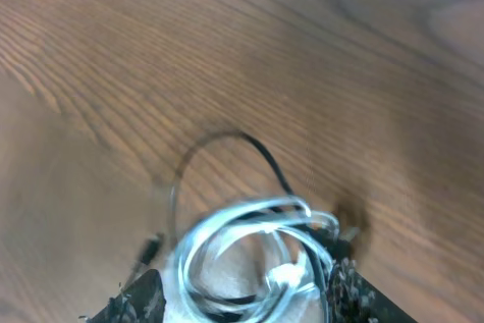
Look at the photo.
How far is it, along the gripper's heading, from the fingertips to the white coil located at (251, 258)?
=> 15 cm
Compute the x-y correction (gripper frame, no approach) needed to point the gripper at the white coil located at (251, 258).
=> Right: 1 cm and down: 10 cm
